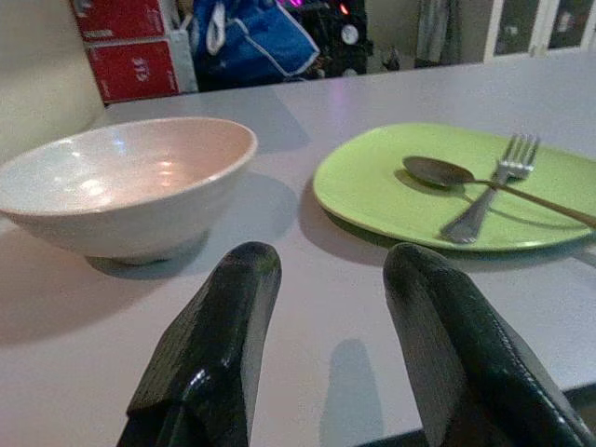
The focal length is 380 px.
Query: Say the depth of the surface at (41, 189). (in cm) Leave out the unit.
Result: 25
Query: How long would a straight line from the surface at (576, 340) to the bowl at (121, 186) be? (in cm) Leave out the unit.
Result: 31
Query: Camera-to-bowl at (121, 186) range? (in cm) Leave out the unit.
Result: 30
Query: What's the camera's distance to the surface at (576, 340)? (in cm) Leave out the unit.
Result: 18
Query: nearer the camera? the surface at (276, 161) or the surface at (110, 169)
Result: surface at (110, 169)
Query: The surface at (480, 194) or the surface at (393, 271): which one is farther away from the camera?
Result: surface at (480, 194)
Query: In the actual world, the surface at (110, 169) is how far from the surface at (393, 271)? (in cm) Leave out the unit.
Result: 27
